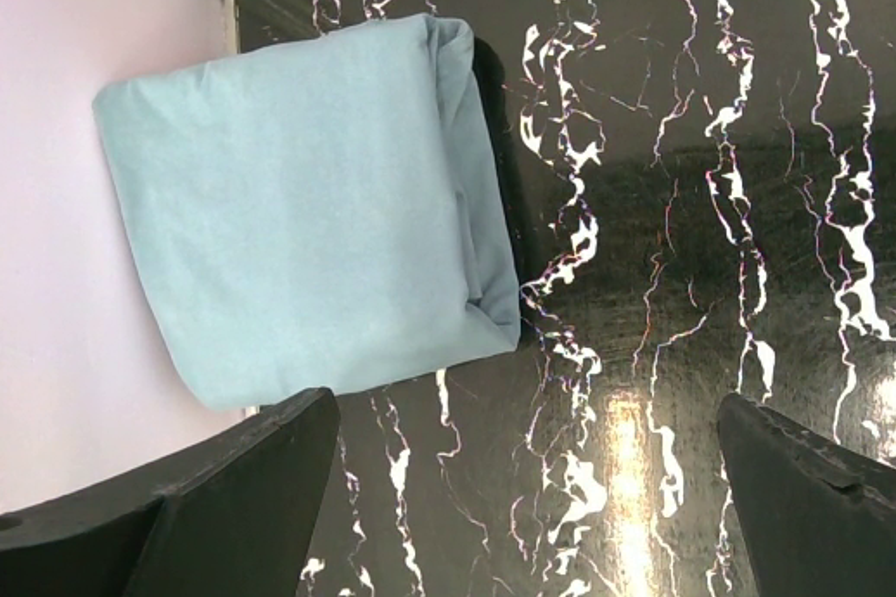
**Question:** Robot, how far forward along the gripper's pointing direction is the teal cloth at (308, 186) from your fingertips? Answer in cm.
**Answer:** 23.0

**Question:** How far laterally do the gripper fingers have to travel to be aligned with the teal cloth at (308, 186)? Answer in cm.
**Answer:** 13.1 to the left

